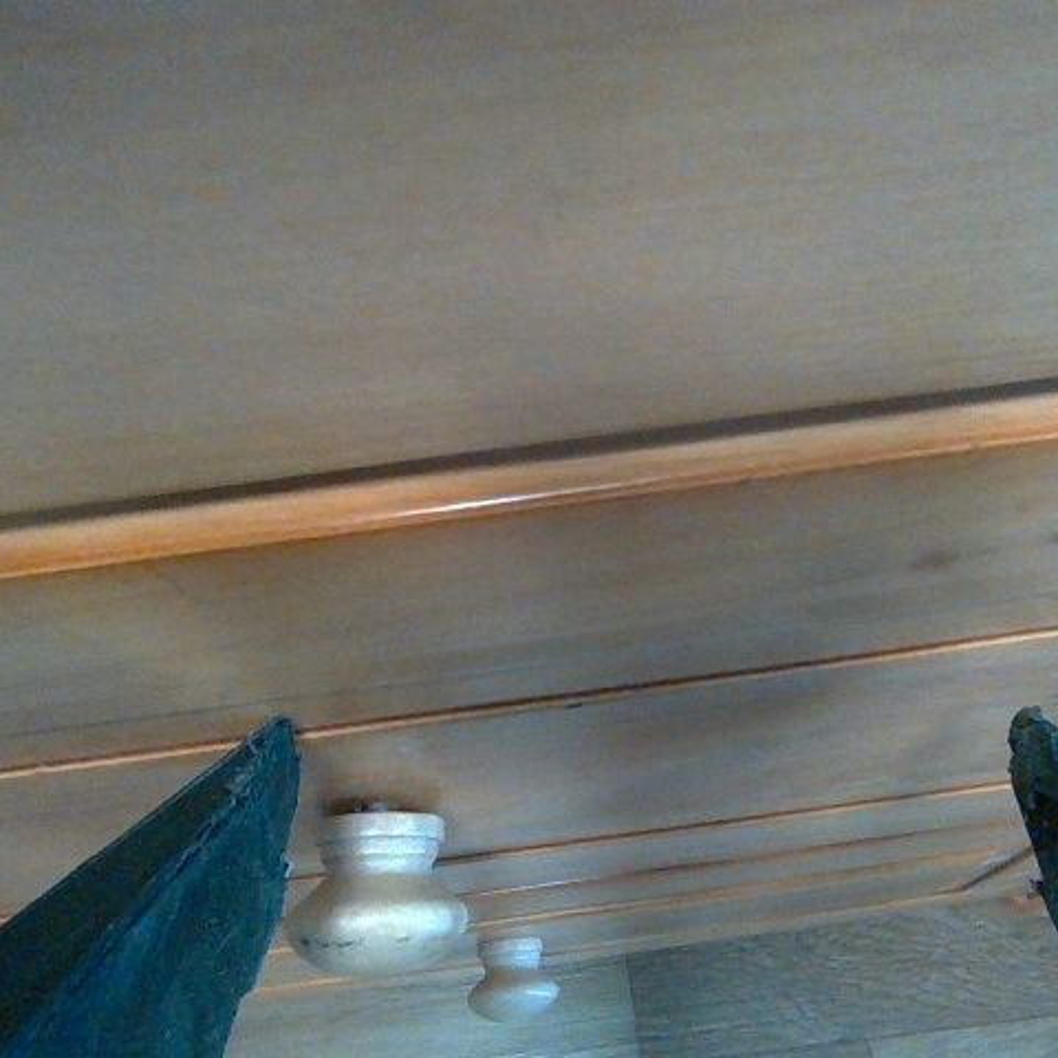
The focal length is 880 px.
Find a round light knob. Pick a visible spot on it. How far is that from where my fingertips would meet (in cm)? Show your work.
Where the fingertips would meet: at (634, 737), depth ≈ 10.0 cm
Round light knob: at (380, 920), depth ≈ 11.0 cm
Forward = object depth - fingertip depth = 11.0 - 10.0 = 1.0 cm
Right of the fingertips ≈ -3.1 cm
Down from the fingertips ≈ 2.6 cm
Total distance = √(forward² + right² + down²) = √(1.0² + (-3.1)² + 2.6²) = 4.2 cm
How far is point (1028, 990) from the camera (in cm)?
39.6
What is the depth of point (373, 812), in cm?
11.6
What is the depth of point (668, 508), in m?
0.066
